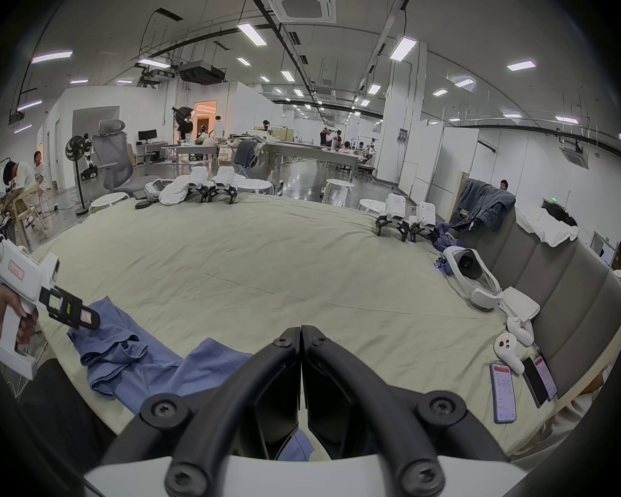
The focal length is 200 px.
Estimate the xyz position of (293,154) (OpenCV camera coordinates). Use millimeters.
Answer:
(-200, -1133, 2187)

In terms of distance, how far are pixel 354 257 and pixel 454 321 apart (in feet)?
1.196

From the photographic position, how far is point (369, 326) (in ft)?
1.264

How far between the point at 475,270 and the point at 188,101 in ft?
29.110

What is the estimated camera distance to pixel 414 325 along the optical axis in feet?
1.292

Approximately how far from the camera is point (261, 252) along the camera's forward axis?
0.571 m

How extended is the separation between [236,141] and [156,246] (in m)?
2.073

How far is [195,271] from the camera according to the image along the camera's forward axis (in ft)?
1.456

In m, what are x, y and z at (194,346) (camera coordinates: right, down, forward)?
(-0.200, 0.172, 0.275)

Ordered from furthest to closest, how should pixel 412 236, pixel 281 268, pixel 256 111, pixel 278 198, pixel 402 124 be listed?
pixel 256 111, pixel 402 124, pixel 278 198, pixel 412 236, pixel 281 268

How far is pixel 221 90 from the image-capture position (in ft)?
16.187

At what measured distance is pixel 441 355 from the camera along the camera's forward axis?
12.59 inches

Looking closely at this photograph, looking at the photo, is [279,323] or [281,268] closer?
[279,323]

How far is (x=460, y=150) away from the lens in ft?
7.968

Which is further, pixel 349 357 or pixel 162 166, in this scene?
pixel 162 166

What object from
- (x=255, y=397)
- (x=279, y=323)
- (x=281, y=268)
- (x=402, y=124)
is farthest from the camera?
(x=402, y=124)

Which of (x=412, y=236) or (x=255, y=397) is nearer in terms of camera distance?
(x=255, y=397)

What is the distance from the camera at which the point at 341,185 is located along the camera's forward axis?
1.920 metres

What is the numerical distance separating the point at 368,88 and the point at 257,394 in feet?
27.017

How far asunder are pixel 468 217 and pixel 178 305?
1.154m

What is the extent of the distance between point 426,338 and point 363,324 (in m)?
0.155

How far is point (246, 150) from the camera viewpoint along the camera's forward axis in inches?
80.97

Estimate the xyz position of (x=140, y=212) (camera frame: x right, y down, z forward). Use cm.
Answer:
(-81.3, -16.8, 69.6)
